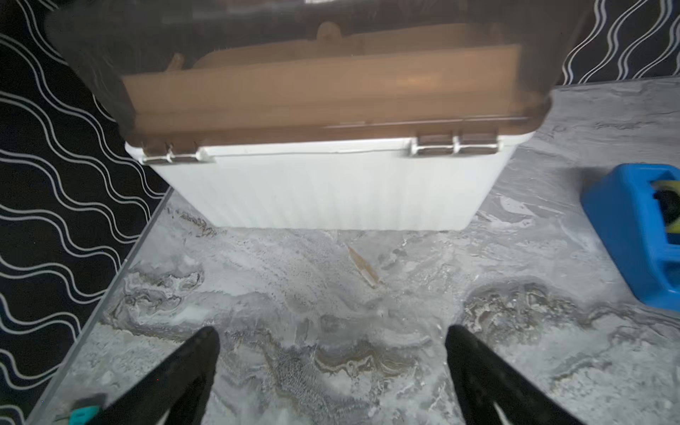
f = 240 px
### Can you tell how far the spot at [528, 282] is from the camera, in millimetres?
224 mm

### What is the Euclidean distance between the spot at [252, 278] and the spot at [442, 158], in millimetres?
221 mm

### How far off is the spot at [230, 15] from whoever took this picture, in millimetres?
136 mm

### camera-to-spot at [246, 236] minus camera-to-spot at [187, 314], in millimetres?
47 mm

### depth from camera for the spot at [442, 158]
(Unit: millimetres)
174 mm

### Does the gap between the lens and the spot at [252, 278] exceed 200 mm?
yes

